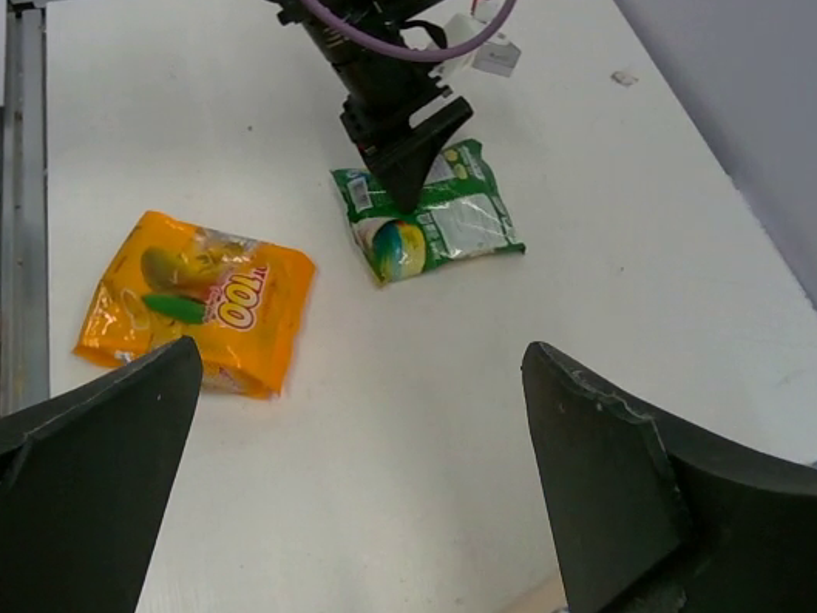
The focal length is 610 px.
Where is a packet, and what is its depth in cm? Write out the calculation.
Position in the image: (178, 280)
Endpoints: (100, 280), (295, 334)
Size in the image = √((295 − 100)² + (334 − 280)²) = 202 px
True size ≈ 16.2 cm
Depth = focal length × true size / size in the image = 610 × 16.2 / 202 = 48.9 cm
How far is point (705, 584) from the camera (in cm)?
6.7
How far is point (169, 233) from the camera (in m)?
0.510
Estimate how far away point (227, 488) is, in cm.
47.5
